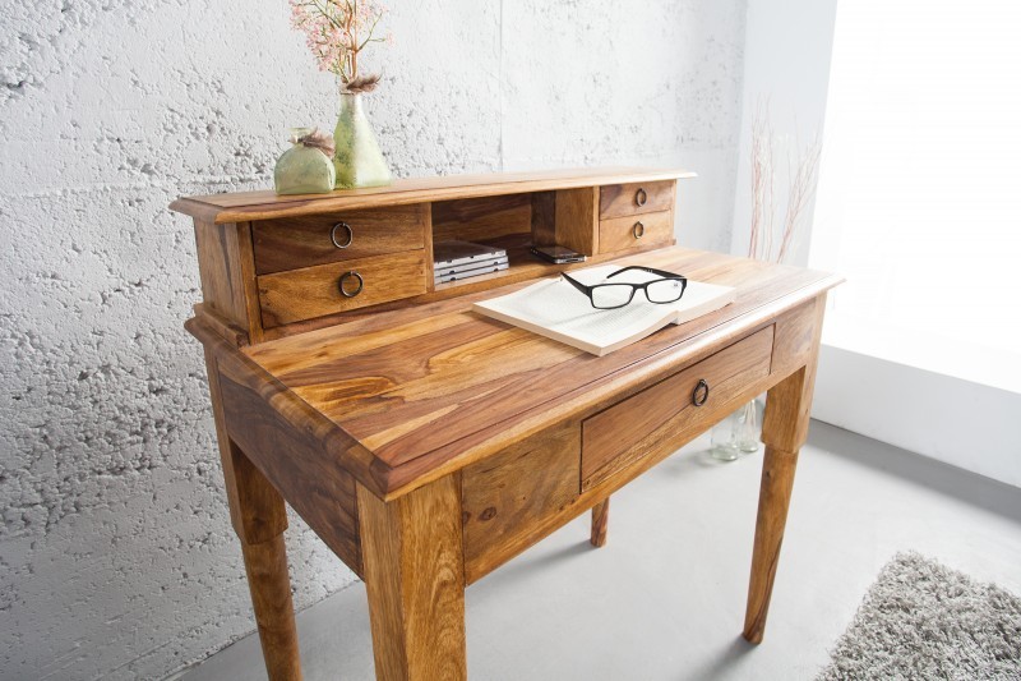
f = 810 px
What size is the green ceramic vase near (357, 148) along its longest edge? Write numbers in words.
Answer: fourteen centimetres
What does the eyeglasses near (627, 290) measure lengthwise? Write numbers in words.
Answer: eighteen centimetres
